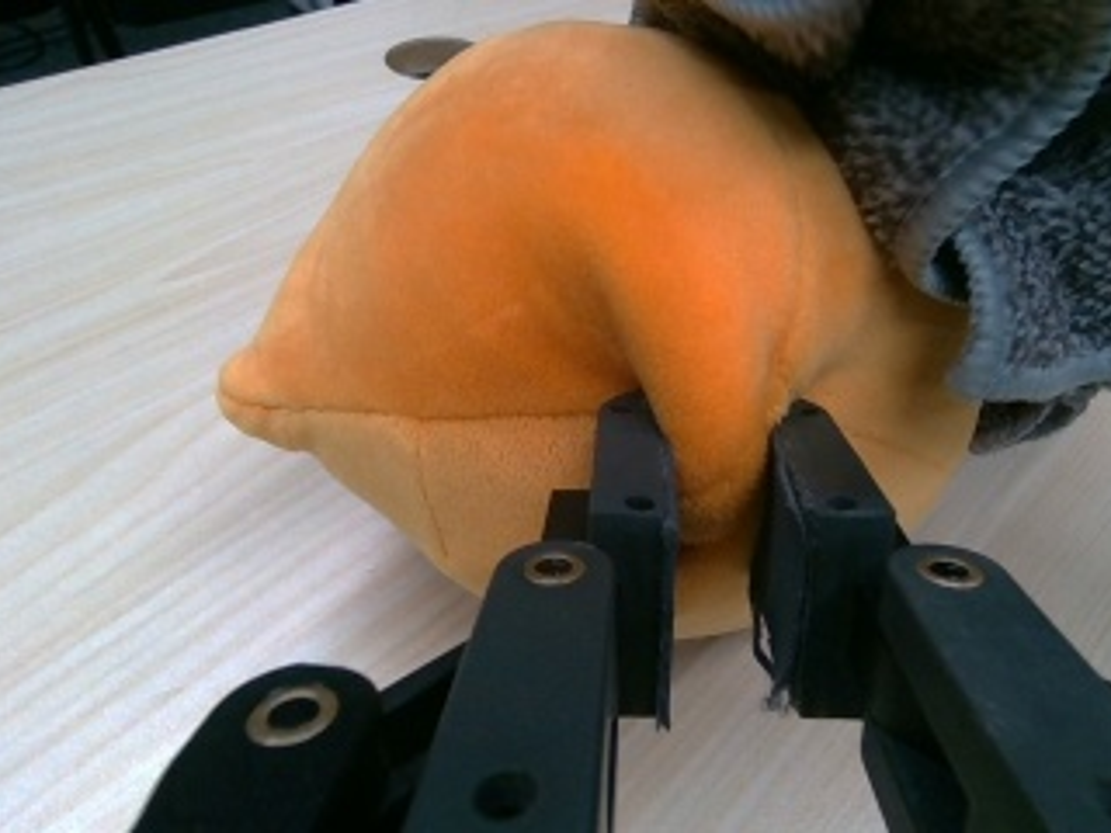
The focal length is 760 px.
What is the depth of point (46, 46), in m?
1.683
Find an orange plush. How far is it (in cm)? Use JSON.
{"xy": [588, 241], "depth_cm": 8.6}
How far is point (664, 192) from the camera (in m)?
0.086
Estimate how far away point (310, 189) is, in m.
0.289
